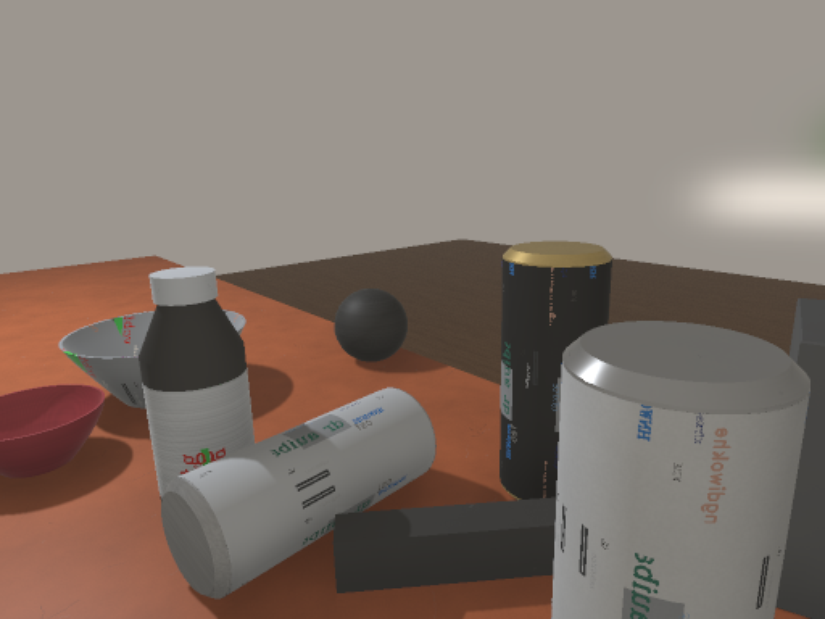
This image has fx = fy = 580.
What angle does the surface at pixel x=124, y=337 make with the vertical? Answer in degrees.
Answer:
33 deg
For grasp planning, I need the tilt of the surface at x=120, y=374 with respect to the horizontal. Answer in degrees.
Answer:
57 deg
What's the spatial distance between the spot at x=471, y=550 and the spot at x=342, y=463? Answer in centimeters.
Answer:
7.0 centimeters
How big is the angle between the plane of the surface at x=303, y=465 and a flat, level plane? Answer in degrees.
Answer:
39 deg
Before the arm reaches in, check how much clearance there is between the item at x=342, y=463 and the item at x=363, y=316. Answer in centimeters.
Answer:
14.8 centimeters
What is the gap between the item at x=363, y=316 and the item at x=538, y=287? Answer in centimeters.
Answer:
18.4 centimeters
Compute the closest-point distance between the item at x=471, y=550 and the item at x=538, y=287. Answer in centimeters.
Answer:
2.1 centimeters
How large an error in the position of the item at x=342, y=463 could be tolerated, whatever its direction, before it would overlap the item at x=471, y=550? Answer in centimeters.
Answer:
0.4 centimeters
